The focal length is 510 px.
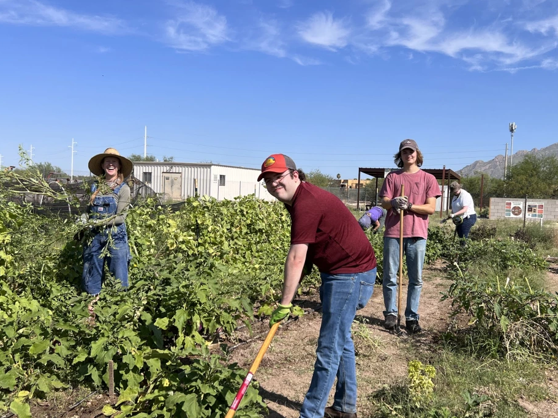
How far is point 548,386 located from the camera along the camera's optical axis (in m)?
3.49

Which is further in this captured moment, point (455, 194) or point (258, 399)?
point (455, 194)

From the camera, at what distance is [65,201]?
439 centimetres

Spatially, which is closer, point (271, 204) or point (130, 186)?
point (130, 186)

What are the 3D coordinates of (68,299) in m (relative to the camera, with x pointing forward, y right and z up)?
(3.73, -1.51, -0.65)

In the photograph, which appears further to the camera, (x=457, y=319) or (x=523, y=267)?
(x=523, y=267)

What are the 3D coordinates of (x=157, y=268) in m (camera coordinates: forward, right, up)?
(4.01, -0.94, -0.46)

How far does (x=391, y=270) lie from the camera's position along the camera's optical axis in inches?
189

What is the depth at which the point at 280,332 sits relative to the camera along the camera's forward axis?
15.6 feet

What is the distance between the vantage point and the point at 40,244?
15.1 feet

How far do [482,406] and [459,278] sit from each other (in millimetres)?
1938

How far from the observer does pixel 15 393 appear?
10.2ft

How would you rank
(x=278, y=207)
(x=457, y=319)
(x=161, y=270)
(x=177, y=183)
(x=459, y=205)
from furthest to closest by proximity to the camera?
(x=177, y=183) → (x=459, y=205) → (x=278, y=207) → (x=457, y=319) → (x=161, y=270)

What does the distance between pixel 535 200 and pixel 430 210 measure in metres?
13.5

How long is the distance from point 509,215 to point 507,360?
14.4 m

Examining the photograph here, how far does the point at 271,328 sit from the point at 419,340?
92.5 inches

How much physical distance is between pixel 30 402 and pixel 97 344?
593 millimetres

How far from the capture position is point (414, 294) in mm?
4781

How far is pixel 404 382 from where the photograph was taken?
3435 millimetres

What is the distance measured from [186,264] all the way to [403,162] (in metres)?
2.38

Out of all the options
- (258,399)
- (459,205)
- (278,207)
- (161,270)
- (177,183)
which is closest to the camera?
(258,399)

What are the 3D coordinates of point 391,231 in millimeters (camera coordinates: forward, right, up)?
(4902, 1091, -215)

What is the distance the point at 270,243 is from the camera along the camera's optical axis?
690 centimetres
